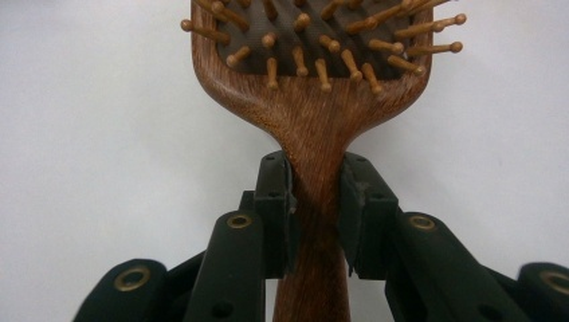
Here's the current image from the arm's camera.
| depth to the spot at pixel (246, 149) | 16.1 centimetres. |
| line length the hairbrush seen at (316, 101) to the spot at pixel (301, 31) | 2.2 centimetres. |
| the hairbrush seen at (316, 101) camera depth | 8.2 centimetres. |
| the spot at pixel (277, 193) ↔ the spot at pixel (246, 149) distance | 9.3 centimetres. |
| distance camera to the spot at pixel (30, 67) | 18.3 centimetres. |
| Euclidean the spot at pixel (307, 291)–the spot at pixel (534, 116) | 17.8 centimetres. |
